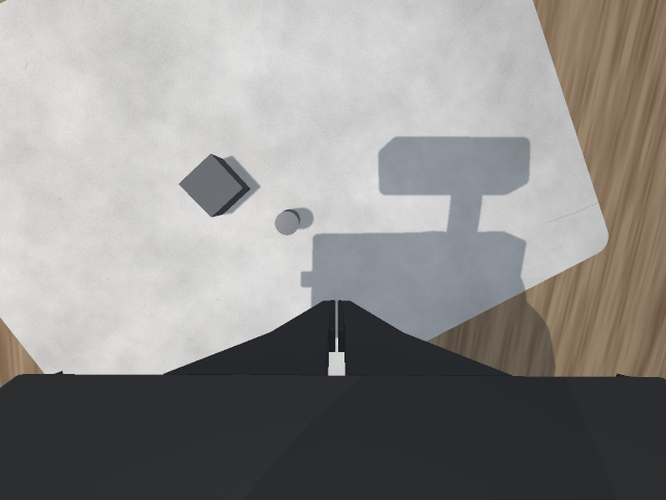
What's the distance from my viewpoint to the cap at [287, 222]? 18.2 centimeters
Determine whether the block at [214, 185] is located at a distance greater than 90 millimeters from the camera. yes
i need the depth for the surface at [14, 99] 18.6 centimeters
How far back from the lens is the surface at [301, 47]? 19.4 centimeters
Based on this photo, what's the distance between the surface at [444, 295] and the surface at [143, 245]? 21.2 centimeters
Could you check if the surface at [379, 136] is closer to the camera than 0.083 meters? no
